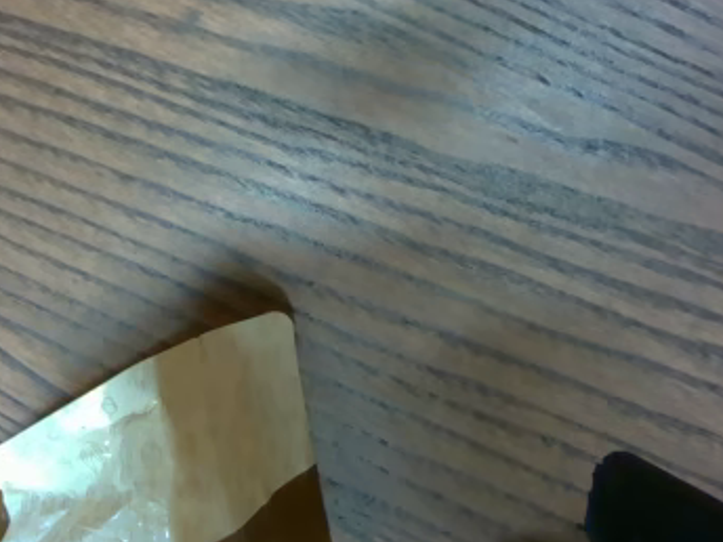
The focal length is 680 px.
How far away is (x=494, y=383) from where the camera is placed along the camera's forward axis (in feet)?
0.582

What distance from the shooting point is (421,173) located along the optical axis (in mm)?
169

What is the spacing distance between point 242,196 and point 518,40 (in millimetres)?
75

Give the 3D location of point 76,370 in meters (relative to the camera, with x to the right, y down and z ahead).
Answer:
(-0.079, 0.028, 0.182)

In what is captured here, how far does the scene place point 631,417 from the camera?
177mm

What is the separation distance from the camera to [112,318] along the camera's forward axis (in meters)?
0.179

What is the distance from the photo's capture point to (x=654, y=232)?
0.169 m

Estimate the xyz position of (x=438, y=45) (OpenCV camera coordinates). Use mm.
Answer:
(18, -54, 163)

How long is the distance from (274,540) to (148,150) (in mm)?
101

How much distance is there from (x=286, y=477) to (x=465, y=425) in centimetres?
4.7

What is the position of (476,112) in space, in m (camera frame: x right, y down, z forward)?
(0.027, -0.038, 0.166)

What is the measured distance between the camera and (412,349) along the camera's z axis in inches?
6.96

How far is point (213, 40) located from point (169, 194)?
41mm

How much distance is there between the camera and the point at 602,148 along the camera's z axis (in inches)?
6.53

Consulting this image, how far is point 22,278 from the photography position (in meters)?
0.178

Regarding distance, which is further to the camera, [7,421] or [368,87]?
[7,421]

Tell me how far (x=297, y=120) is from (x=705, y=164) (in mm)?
94

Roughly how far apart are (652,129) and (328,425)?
0.348 ft

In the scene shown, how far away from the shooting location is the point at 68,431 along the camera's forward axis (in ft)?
0.492

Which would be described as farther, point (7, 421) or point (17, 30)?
point (7, 421)
